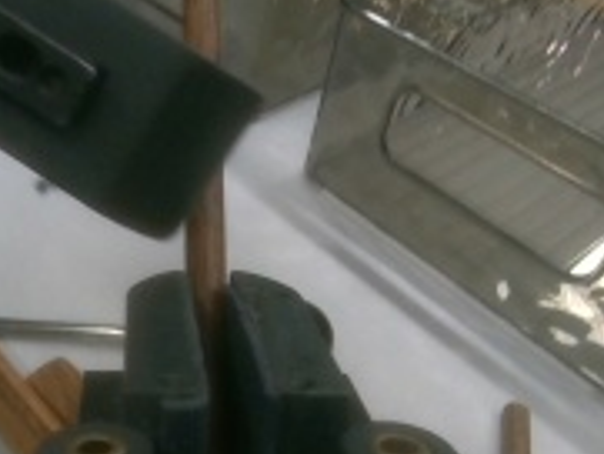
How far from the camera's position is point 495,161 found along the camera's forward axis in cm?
24.7

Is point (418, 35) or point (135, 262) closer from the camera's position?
point (135, 262)

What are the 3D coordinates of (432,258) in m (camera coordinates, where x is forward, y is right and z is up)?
(0.281, 0.046, -0.012)

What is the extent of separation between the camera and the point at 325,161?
0.299m

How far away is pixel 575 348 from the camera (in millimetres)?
255

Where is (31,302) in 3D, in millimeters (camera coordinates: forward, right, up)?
(234, -91, -25)

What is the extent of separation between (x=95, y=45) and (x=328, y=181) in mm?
220

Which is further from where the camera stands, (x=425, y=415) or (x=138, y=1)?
(x=138, y=1)

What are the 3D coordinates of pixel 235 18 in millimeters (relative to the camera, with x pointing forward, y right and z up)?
(307, -28, 86)

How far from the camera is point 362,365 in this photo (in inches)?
9.63

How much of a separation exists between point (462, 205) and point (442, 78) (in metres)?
0.043

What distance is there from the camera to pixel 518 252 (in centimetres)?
25.5

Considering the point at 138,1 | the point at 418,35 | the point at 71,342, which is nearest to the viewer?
the point at 71,342

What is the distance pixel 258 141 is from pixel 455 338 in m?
0.122

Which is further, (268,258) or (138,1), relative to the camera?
(138,1)

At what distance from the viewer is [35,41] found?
0.275ft

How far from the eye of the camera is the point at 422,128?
261 mm

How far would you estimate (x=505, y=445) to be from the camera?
23.1 centimetres

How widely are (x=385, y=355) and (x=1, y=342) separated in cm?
12.7

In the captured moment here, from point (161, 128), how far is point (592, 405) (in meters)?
0.209

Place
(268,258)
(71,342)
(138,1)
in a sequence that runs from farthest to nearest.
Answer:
(138,1)
(268,258)
(71,342)

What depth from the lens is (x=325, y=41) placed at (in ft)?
1.120

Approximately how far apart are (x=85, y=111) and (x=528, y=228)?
18.9 centimetres
